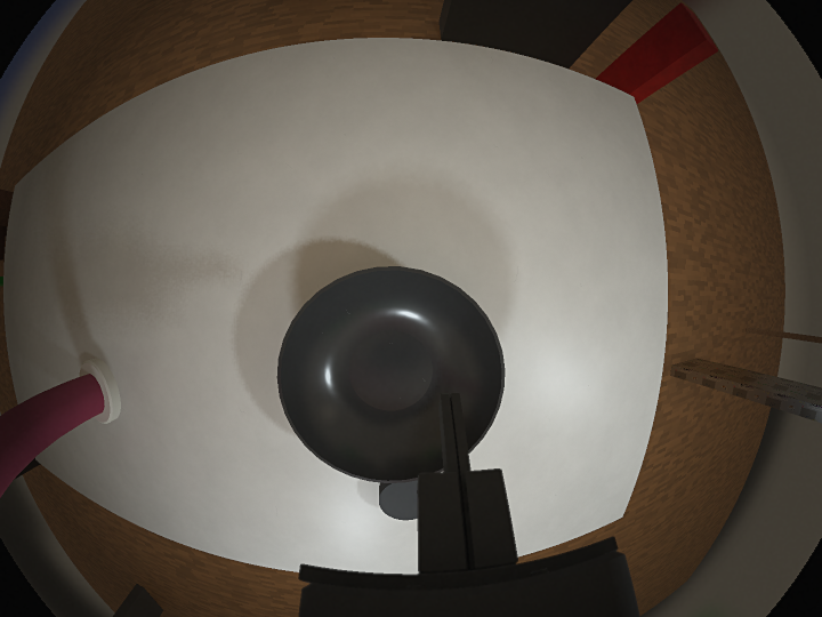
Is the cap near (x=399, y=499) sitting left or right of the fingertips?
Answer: left
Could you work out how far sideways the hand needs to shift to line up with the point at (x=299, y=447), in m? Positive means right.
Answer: -0.132
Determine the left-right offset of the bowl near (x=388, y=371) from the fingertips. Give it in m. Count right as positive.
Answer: -0.038
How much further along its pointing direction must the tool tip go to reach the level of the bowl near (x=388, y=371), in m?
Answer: 0.100
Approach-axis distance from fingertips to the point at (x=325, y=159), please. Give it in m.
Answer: 0.199
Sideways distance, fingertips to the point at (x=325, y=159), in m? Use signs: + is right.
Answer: -0.099
